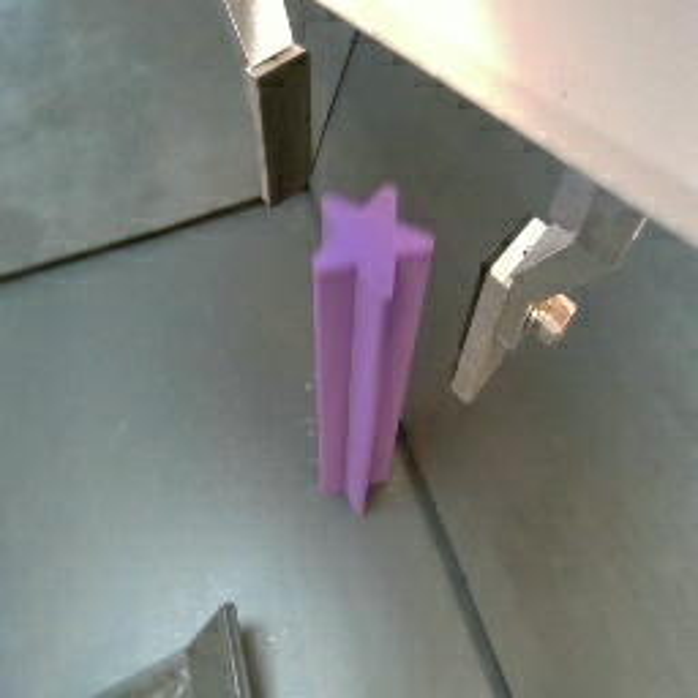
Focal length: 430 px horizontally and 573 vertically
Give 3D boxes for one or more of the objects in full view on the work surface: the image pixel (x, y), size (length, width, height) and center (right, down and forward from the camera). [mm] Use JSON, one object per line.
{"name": "purple star-shaped prism", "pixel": [372, 265], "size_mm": [39, 39, 151], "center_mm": [6, 16, 212]}

